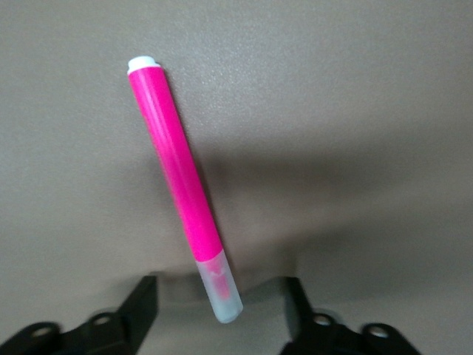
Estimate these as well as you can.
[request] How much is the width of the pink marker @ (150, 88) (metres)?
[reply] 0.014 m
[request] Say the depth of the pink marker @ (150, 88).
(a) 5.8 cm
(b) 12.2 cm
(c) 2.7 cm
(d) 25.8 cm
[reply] b
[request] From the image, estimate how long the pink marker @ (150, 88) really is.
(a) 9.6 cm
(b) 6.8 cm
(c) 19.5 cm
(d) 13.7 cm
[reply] d
